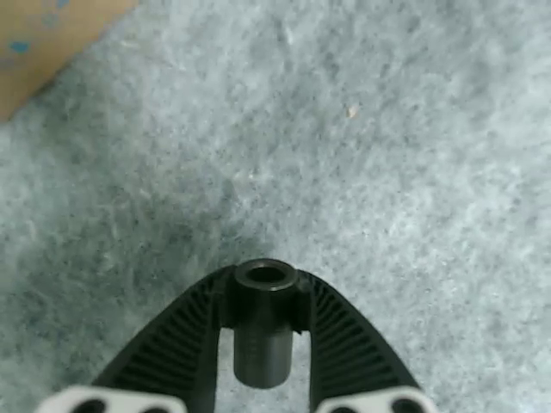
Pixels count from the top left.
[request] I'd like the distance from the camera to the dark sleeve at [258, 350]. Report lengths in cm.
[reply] Approx. 11.4 centimeters.
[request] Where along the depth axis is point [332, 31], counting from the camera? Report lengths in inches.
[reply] Approx. 5.3 inches.
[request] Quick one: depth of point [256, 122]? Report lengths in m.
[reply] Approx. 0.144 meters.
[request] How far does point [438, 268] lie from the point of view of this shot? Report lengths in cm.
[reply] Approx. 14.6 centimeters.
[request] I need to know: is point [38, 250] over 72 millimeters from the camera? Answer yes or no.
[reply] Yes.
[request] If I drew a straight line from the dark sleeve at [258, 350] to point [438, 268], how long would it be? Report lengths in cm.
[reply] Approx. 7.5 centimeters.
